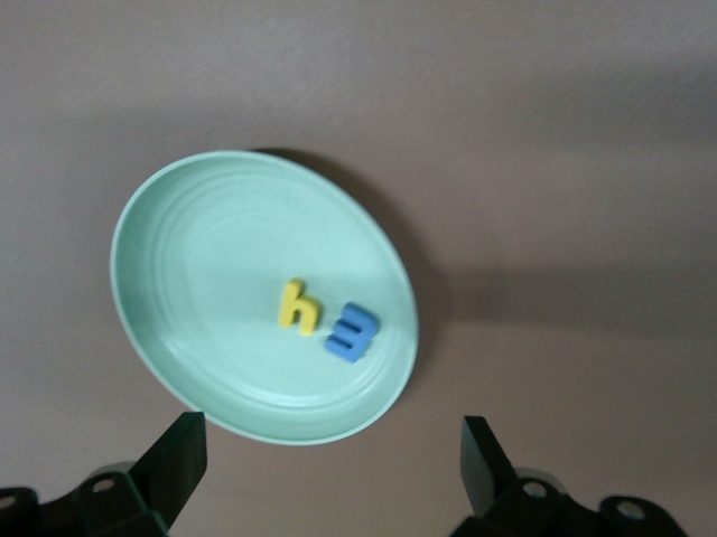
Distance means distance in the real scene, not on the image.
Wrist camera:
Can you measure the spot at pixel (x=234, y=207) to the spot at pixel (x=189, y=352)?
122 millimetres
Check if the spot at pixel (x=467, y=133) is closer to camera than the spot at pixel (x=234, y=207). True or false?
true
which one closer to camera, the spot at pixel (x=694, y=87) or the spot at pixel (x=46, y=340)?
the spot at pixel (x=694, y=87)
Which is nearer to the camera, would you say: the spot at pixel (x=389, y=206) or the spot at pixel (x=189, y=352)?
the spot at pixel (x=389, y=206)
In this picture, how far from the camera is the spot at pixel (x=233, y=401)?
320 millimetres
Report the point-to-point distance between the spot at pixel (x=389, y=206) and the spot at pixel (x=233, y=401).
188 millimetres
